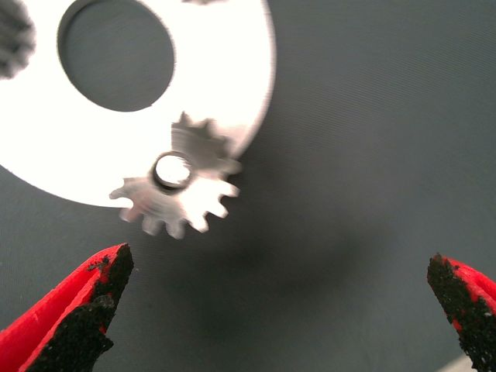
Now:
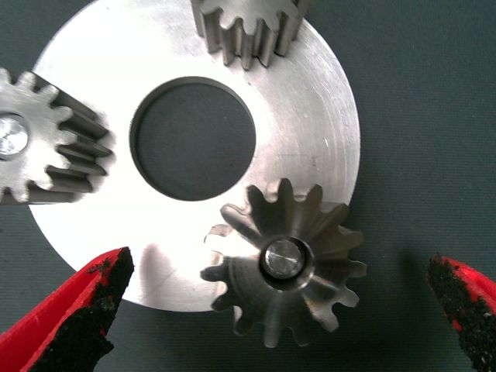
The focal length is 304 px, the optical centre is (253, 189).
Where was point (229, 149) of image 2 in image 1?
[153, 70]
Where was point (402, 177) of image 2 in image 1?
[299, 121]
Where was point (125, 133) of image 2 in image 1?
[51, 34]
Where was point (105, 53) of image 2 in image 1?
out of view
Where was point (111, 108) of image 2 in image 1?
[36, 4]
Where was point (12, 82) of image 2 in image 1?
out of view
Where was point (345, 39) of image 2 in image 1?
out of view
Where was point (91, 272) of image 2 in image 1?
on the gripper
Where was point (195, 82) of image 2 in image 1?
out of view
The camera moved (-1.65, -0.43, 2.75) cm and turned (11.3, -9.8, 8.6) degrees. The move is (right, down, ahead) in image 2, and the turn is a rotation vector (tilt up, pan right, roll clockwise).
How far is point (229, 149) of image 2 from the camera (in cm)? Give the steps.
Same point in image 1: (153, 70)
Lens distortion: small
Without the rotation = (153, 70) rotated by (-11.3, 9.8, -8.6) degrees = (201, 149)
Disparity in x = 201 - 229 = -28 px
Pixels from centre = 201 - 253 = -52 px
Depth = (focal length * move right - pixels from centre * move ahead) / disparity = (304 * (-1.65) - (-52) * 2.75) / (-28) = (-501.6 - (-143)) / (-28) = -358.6 / (-28) = 12.8 cm
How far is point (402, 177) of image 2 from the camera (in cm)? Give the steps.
Same point in image 1: (299, 121)
Lens distortion: small
Without the rotation = (299, 121) rotated by (-11.3, 9.8, -8.6) degrees = (346, 170)
Disparity in x = 346 - 402 = -56 px
Pixels from centre = 346 - 253 = 93 px
Depth = (focal length * move right - pixels from centre * move ahead) / disparity = (304 * (-1.65) - 93 * 2.75) / (-56) = (-501.6 - 255.75) / (-56) = -757.35 / (-56) = 13.5 cm
